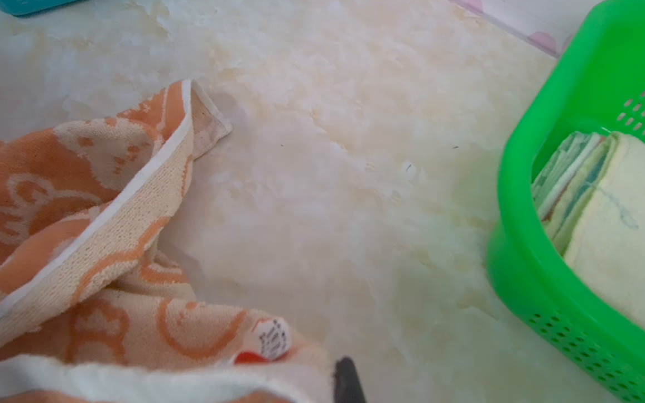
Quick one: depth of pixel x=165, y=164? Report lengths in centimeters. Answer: Approximately 21.1 cm.
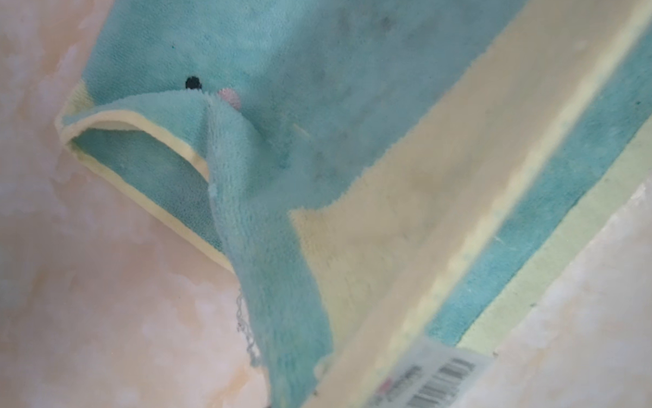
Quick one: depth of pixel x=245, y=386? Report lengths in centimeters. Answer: Approximately 19.9 cm.
